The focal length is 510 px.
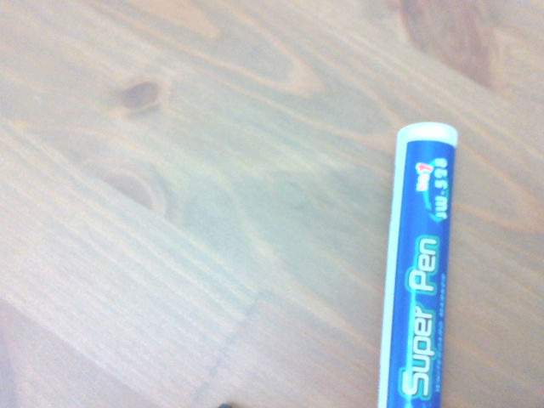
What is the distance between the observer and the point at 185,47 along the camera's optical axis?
0.175 metres

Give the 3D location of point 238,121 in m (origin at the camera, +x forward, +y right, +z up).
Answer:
(0.168, -0.011, 0.025)

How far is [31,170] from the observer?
6.50 inches

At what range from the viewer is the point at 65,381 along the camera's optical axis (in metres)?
0.151

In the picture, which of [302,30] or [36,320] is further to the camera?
[302,30]

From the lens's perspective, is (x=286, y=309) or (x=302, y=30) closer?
(x=286, y=309)

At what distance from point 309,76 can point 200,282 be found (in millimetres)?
76

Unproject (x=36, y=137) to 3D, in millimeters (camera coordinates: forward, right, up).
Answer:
(167, -76, 20)

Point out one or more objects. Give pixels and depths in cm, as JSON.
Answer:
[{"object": "marker", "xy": [417, 281], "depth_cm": 13.9}]

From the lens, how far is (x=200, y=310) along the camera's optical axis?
15.4cm

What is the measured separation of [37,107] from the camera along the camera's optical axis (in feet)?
0.557

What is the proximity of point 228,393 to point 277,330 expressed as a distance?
2.3 cm

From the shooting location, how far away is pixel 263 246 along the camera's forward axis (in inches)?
6.23

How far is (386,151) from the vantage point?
166mm

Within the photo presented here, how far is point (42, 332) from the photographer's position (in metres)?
0.154

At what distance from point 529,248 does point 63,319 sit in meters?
0.142

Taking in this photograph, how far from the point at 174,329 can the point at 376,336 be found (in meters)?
0.060
